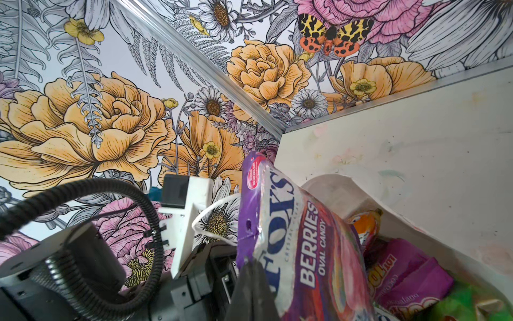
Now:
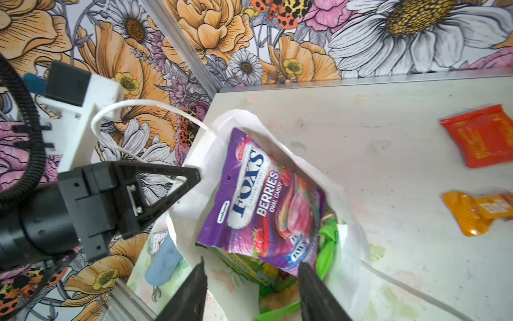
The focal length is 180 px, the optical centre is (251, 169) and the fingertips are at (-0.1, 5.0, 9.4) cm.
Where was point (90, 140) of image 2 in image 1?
[191, 235]
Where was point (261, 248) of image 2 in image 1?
out of view
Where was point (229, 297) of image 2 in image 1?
out of view
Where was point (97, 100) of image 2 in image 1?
[195, 200]
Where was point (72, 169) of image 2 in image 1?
[180, 269]
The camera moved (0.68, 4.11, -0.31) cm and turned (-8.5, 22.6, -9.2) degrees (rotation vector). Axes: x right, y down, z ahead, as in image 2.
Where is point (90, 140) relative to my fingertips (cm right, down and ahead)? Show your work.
Same point in image 1: (191, 235)
Lens distortion: small, but non-square pixels can throw off triangulation
Depth by eye ≈ 15.8 cm
Right of the camera = (x - centre x) · depth / focal length = (90 - 251) · 15.8 / 180 = -14.1 cm
Down from the camera = (y - centre y) · depth / focal length = (140 - 169) · 15.8 / 180 = -2.5 cm
Offset = (right, down, depth) - fingertips = (-14.1, -2.5, 15.8) - (-0.1, 5.0, 9.4) = (-14.0, -7.5, 6.4) cm
Would closing now pinch that exact spot? no
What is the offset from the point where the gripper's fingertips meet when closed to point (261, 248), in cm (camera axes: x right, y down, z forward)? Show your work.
Same point in image 1: out of view, so can't triangulate
Depth by eye ≈ 19.1 cm
Right of the camera ≈ 1.1 cm
Down from the camera ≈ 7.7 cm
Offset = (right, down, depth) - fingertips = (1.1, 7.7, 19.1) - (-0.1, 5.0, 9.4) = (1.2, 2.7, 9.7) cm
Would closing now pinch that exact spot? no
